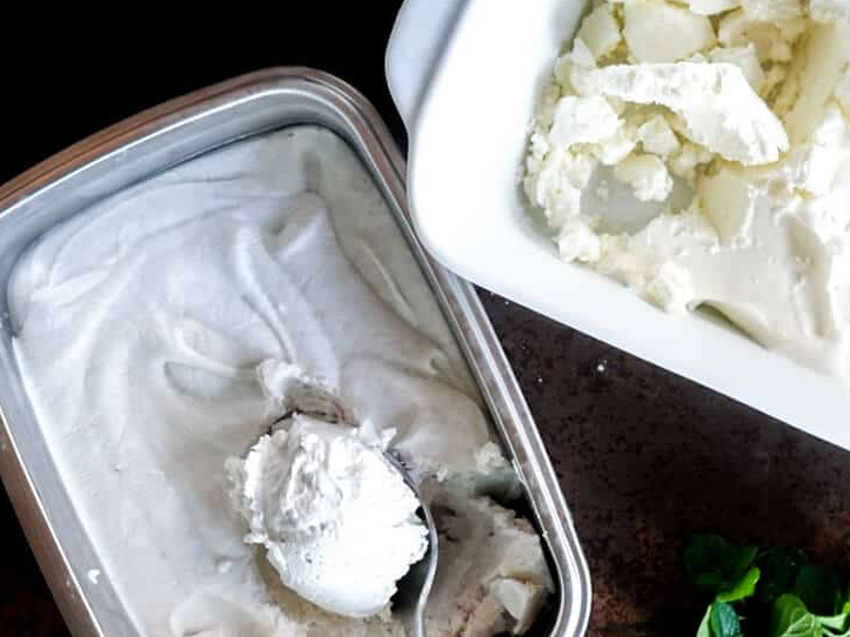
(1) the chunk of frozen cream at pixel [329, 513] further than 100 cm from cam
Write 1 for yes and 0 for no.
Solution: 0
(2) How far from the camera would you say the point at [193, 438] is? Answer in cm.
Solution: 57.3 cm
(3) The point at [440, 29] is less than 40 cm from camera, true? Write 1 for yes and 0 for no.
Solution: 0
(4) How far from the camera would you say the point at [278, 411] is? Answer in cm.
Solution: 56.9 cm
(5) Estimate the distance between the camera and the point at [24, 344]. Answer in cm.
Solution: 57.7 cm
